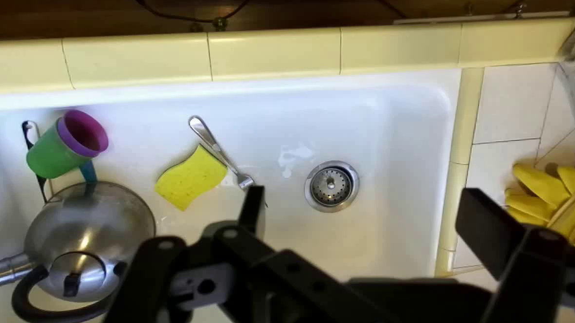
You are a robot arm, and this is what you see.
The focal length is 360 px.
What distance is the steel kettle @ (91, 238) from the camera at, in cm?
around 55.8 cm
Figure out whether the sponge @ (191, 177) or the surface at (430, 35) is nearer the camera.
the surface at (430, 35)
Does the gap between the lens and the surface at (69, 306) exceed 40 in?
nope
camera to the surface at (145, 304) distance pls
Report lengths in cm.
around 8.5 cm
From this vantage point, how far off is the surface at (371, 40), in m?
around 0.474 m
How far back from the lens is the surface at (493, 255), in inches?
around 5.1 in
